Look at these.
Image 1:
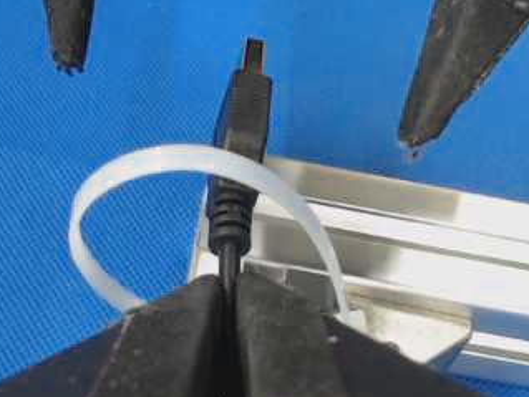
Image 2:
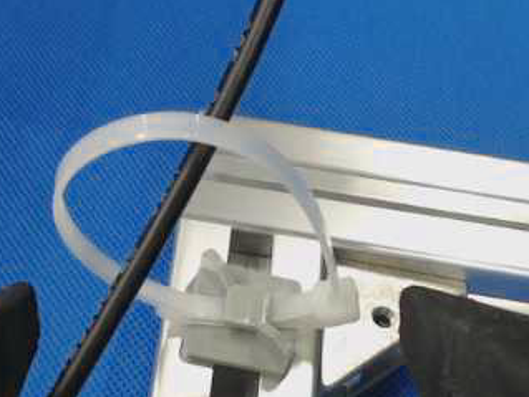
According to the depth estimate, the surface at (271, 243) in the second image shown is 21 cm from the camera.
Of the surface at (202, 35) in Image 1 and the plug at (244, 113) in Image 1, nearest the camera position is the plug at (244, 113) in Image 1.
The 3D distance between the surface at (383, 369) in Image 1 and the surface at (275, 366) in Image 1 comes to 1 cm.
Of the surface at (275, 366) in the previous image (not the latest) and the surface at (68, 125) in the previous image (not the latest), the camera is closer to the surface at (275, 366) in the previous image (not the latest).
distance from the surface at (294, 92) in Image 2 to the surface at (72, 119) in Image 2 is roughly 5 cm
